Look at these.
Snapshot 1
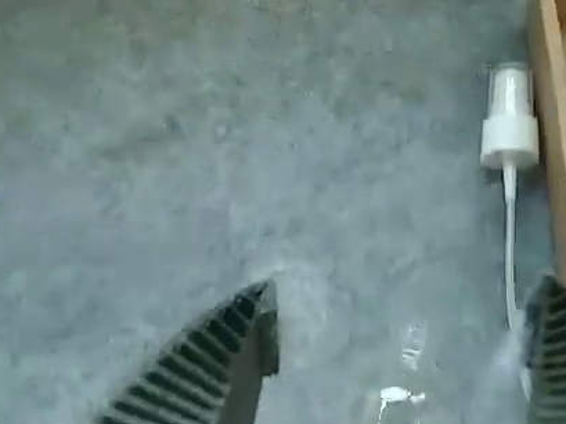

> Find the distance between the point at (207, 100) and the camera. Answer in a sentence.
The distance from the camera to the point at (207, 100) is 29.6 centimetres.
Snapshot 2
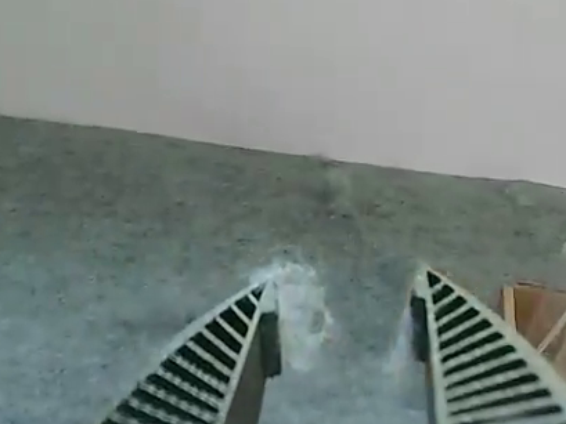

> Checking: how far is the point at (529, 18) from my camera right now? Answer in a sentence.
The distance between the camera and the point at (529, 18) comes out to 44.9 centimetres.
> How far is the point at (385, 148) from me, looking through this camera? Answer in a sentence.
The point at (385, 148) appears at a camera distance of 51.9 centimetres.
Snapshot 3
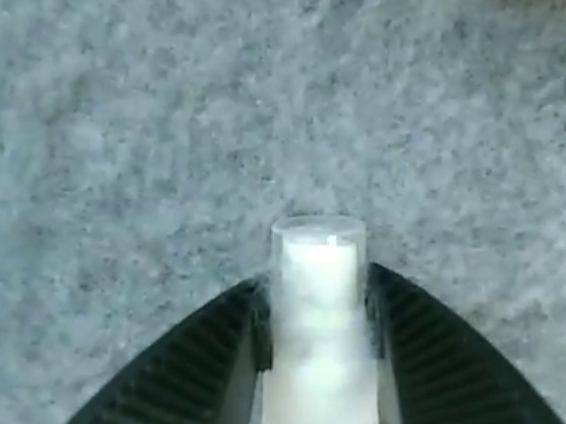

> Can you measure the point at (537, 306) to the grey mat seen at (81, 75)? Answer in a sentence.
As the crow flies, the point at (537, 306) to the grey mat seen at (81, 75) is 10.2 centimetres.
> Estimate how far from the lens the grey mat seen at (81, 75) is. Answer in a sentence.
Along the camera's viewing axis, the grey mat seen at (81, 75) is 12.5 centimetres out.
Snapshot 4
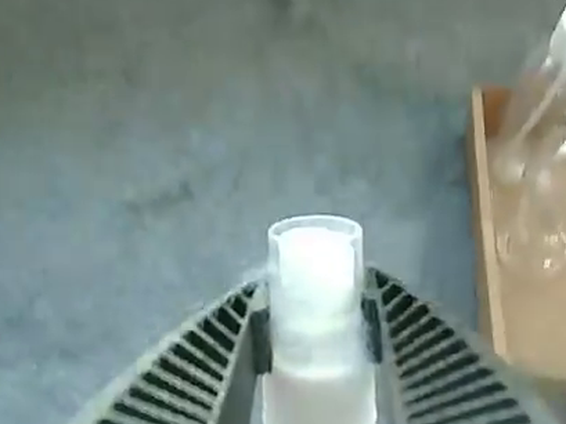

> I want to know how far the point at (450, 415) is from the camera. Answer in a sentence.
The camera is separated from the point at (450, 415) by 9.0 centimetres.
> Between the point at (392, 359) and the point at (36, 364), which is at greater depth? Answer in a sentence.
From the camera's viewpoint, the farther of the point at (392, 359) and the point at (36, 364) is the point at (36, 364).
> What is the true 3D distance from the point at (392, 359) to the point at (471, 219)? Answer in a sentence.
The distance from the point at (392, 359) to the point at (471, 219) is 25.1 centimetres.
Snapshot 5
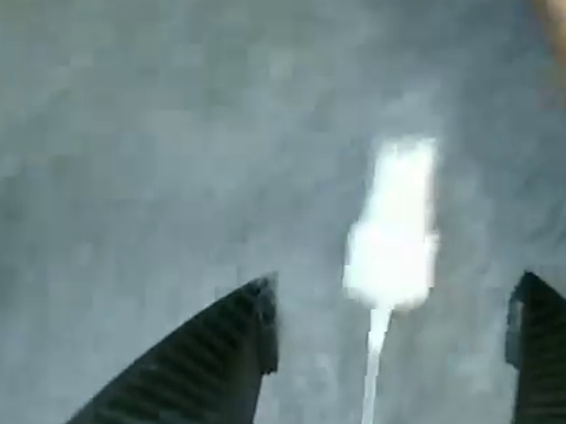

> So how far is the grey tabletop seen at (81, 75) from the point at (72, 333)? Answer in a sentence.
From the grey tabletop seen at (81, 75) to the point at (72, 333) it is 8.2 centimetres.
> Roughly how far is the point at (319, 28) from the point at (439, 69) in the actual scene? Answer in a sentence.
The direct distance between the point at (319, 28) and the point at (439, 69) works out to 3.4 centimetres.
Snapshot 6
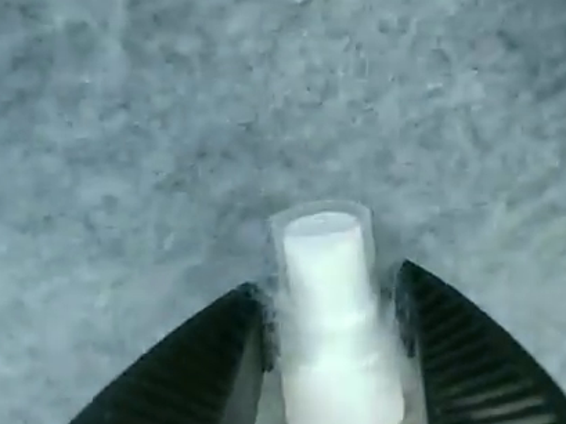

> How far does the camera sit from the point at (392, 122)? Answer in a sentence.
The camera sees the point at (392, 122) at a depth of 11.3 centimetres.
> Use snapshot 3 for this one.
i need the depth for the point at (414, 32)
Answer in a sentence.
Judging by eye, the point at (414, 32) is 11.4 centimetres from the camera.
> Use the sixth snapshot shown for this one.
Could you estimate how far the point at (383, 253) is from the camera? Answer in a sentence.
Relative to the camera, the point at (383, 253) sits at a depth of 12.3 centimetres.
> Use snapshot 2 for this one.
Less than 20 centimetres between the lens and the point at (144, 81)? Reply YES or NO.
NO
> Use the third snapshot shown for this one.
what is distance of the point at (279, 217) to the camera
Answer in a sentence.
The range from the camera to the point at (279, 217) is 12.7 centimetres.
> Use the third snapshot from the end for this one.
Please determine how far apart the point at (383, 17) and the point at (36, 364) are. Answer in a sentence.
The straight-line distance between the point at (383, 17) and the point at (36, 364) is 29.4 centimetres.
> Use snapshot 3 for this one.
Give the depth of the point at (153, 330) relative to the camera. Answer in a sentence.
The point at (153, 330) lies at roughly 13.8 centimetres from the camera.
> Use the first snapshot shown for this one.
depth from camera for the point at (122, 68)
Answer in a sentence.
The point at (122, 68) appears at a camera distance of 31.2 centimetres.
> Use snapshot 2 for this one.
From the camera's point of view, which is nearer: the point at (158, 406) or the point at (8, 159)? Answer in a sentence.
Checking the point at (158, 406) against the point at (8, 159), the one with less depth is the point at (158, 406).
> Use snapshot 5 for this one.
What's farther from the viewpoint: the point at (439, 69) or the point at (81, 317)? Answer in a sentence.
Out of the point at (439, 69) and the point at (81, 317), the one further from the camera is the point at (81, 317).
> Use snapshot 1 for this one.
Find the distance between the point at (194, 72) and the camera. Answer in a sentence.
The camera is separated from the point at (194, 72) by 30.3 centimetres.
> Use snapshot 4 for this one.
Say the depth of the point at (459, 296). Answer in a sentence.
The camera sees the point at (459, 296) at a depth of 32.2 centimetres.
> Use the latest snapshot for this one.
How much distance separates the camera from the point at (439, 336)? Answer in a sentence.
The distance from the camera to the point at (439, 336) is 10.4 centimetres.
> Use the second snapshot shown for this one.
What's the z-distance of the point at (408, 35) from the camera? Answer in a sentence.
The point at (408, 35) sits 46.8 centimetres from the camera.
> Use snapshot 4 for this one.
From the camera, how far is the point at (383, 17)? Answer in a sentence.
Measured from the camera, the point at (383, 17) is 40.7 centimetres away.
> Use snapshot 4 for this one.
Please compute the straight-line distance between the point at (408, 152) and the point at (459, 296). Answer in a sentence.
The direct distance between the point at (408, 152) and the point at (459, 296) works out to 9.0 centimetres.
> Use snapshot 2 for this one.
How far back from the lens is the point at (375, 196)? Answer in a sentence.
The estimated depth of the point at (375, 196) from the camera is 51.7 centimetres.
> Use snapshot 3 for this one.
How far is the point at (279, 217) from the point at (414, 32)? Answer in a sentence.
A string stretched from the point at (279, 217) to the point at (414, 32) would measure 4.5 centimetres.
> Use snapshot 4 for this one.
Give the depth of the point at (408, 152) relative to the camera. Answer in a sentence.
The photo places the point at (408, 152) at a depth of 36.2 centimetres.
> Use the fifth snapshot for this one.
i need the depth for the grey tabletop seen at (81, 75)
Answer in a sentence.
The distance between the camera and the grey tabletop seen at (81, 75) comes out to 18.2 centimetres.
